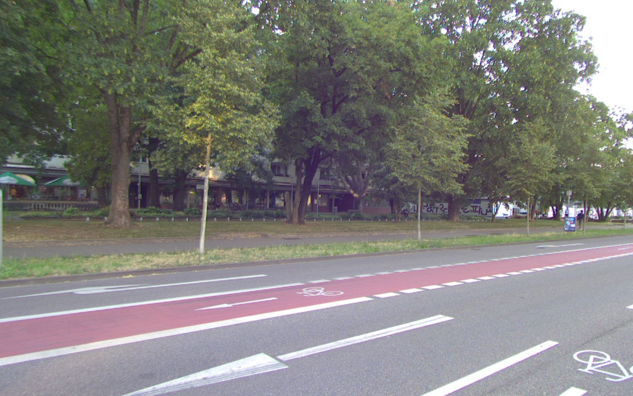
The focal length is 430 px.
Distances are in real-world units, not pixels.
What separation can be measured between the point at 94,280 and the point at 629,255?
55.5ft

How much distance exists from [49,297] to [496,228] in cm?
2910

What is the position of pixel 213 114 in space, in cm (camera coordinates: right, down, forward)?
(-268, -207, 1125)

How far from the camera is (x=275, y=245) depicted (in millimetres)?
15670

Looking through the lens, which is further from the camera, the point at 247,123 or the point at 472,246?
the point at 472,246

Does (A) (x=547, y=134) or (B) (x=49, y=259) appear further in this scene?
(A) (x=547, y=134)

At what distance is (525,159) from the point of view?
28.3 metres

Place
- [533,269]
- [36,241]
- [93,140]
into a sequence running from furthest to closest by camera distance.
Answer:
[93,140] > [36,241] > [533,269]

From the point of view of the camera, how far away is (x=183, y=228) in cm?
1844

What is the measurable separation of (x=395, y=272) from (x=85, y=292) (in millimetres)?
6682

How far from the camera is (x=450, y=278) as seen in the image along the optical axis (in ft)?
31.1

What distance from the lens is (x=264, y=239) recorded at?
17827 mm

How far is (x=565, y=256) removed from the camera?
47.6 feet

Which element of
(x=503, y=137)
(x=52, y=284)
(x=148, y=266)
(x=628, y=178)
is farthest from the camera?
(x=628, y=178)

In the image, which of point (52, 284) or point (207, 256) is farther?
point (207, 256)

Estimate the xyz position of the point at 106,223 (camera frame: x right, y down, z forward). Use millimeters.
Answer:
(-8683, 1007, 17838)

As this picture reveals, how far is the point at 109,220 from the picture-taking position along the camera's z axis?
17877mm

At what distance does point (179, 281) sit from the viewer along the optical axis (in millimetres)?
8954

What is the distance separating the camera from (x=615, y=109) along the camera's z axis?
53.4 m

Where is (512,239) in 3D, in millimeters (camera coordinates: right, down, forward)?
(9846, 2028, 21396)

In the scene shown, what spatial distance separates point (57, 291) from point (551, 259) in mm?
13706

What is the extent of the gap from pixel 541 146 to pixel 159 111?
2220cm

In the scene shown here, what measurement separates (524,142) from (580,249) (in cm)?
1279
